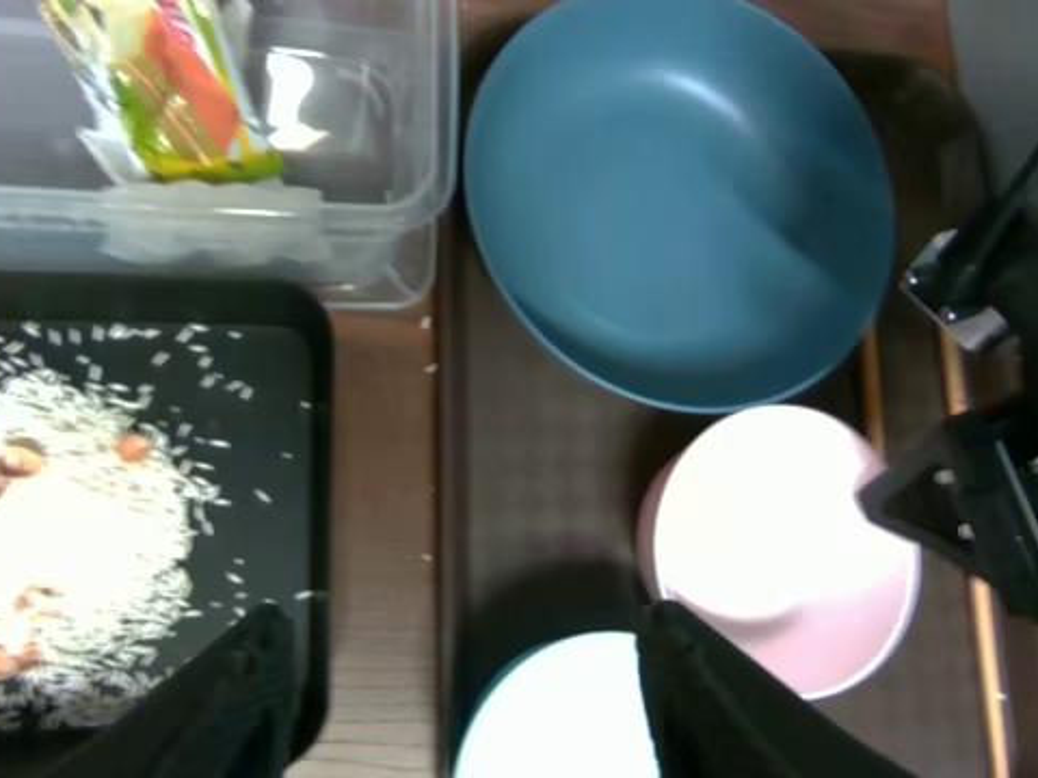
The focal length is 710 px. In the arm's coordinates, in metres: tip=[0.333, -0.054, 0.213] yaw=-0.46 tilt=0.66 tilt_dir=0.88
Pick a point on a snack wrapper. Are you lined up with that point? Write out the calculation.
Snack wrapper: pixel (145, 46)
Spot straight below the gripper: (368, 557)
Error right in the image ≈ -0.090 m
Error up in the image ≈ 0.179 m
Image right, in the arm's axes = (cos(yaw), sin(yaw)) = (cos(-0.46), sin(-0.46)) = (0.896, -0.444)
Image up, in the arm's axes = (-sin(yaw), cos(yaw)) = (0.444, 0.896)
Move = error right · image right + error up · image up = -0.090 · (0.896, -0.444) + 0.179 · (0.444, 0.896) = (-0.001, 0.200) m
Goal = tip + move = (0.333, -0.054) + (-0.001, 0.200) = (0.332, 0.146) m
Length of the move = √((-0.001)² + 0.200²) = 0.200 m
Lined up (within 0.02 m)? 0.200 ≥ 0.02, so no
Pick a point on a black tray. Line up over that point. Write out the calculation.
Black tray: pixel (267, 327)
Spot straight below the gripper: (368, 557)
Error right in the image ≈ -0.048 m
Error up in the image ≈ 0.100 m
Image right, in the arm's axes = (cos(yaw), sin(yaw)) = (cos(-0.46), sin(-0.46)) = (0.896, -0.444)
Image up, in the arm's axes = (-sin(yaw), cos(yaw)) = (0.444, 0.896)
Move = error right · image right + error up · image up = -0.048 · (0.896, -0.444) + 0.100 · (0.444, 0.896) = (0.001, 0.111) m
Goal = tip + move = (0.333, -0.054) + (0.001, 0.111) = (0.334, 0.057) m
Length of the move = √(0.001² + 0.111²) = 0.111 m
Lined up before moving (within 0.02 m)? 0.111 ≥ 0.02, so no
